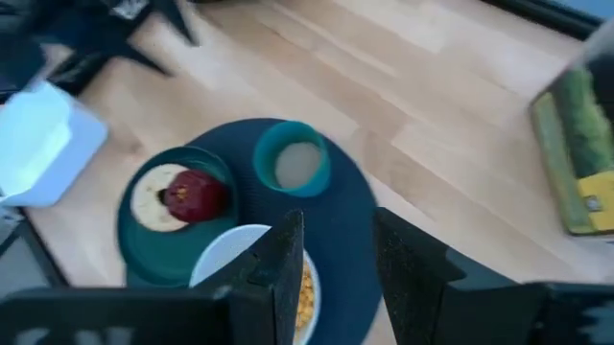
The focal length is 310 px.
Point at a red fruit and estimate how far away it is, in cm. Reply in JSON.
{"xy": [197, 193], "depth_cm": 39.2}
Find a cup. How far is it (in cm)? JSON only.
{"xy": [291, 132], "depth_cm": 36.3}
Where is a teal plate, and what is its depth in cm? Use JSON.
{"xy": [160, 254], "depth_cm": 45.8}
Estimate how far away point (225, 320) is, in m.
0.035
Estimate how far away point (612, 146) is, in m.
0.260
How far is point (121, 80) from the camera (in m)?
0.588
